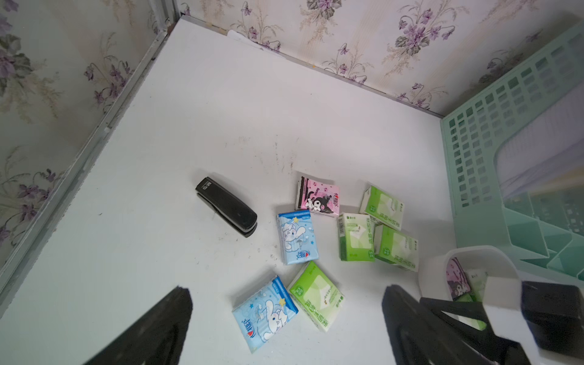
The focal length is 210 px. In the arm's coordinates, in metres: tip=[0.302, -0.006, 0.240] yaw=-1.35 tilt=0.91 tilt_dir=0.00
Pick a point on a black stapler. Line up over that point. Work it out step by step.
Black stapler: at (227, 207)
Spot straight below the gripper: (247, 281)
Error right in the picture ≈ -0.038 m
Error up in the picture ≈ 0.092 m
Picture right, in the arm's axes = (cos(yaw), sin(yaw)) = (cos(-1.35), sin(-1.35)) = (0.219, -0.976)
Picture up, in the arm's axes = (-sin(yaw), cos(yaw)) = (0.976, 0.219)
Move = error right * picture right + error up * picture up = -0.038 * (0.219, -0.976) + 0.092 * (0.976, 0.219) = (0.081, 0.057) m
Target = tip + move = (0.302, -0.006) + (0.081, 0.057) = (0.383, 0.051) m
Distance to move = sqrt(0.081^2 + 0.057^2) = 0.099 m
Lined up to begin with (within 0.02 m)? 0.099 >= 0.02, so no
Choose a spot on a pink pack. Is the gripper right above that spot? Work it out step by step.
Pink pack: at (317, 197)
Spot straight below the gripper: (247, 281)
Error right in the picture ≈ 0.106 m
Error up in the picture ≈ 0.122 m
Picture right, in the arm's axes = (cos(yaw), sin(yaw)) = (cos(-1.35), sin(-1.35)) = (0.219, -0.976)
Picture up, in the arm's axes = (-sin(yaw), cos(yaw)) = (0.976, 0.219)
Move = error right * picture right + error up * picture up = 0.106 * (0.219, -0.976) + 0.122 * (0.976, 0.219) = (0.142, -0.077) m
Target = tip + move = (0.302, -0.006) + (0.142, -0.077) = (0.444, -0.083) m
Distance to move = sqrt(0.142^2 + (-0.077)^2) = 0.162 m
Lined up (within 0.02 m)? 0.162 >= 0.02, so no
